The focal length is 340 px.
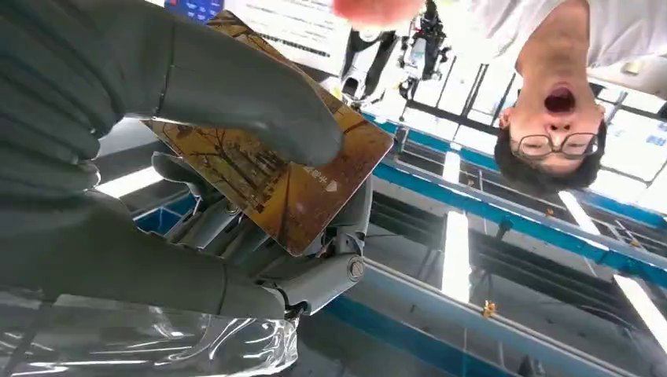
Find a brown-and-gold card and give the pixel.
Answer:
(292, 189)

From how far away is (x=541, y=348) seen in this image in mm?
2240

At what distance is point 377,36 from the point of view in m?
1.674

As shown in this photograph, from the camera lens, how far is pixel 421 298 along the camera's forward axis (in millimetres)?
2435

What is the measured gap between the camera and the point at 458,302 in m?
2.406

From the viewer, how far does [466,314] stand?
7.754 ft
